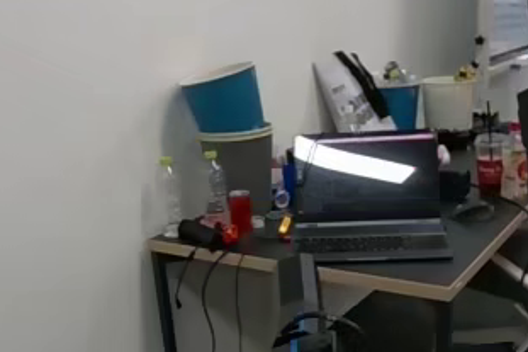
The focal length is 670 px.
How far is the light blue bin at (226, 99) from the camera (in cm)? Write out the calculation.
Actual size ≈ 18.1 cm
Edge pixels: (190, 106), (259, 94)
Size in the image = √((259 − 190)² + (106 − 94)²) = 70 px
Distance from the camera = focal length × actual size ÷ size in the image = 670 × 18.1 ÷ 70 = 173.2 cm
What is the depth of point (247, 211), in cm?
164.5
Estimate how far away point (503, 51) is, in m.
3.128
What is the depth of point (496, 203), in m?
1.784
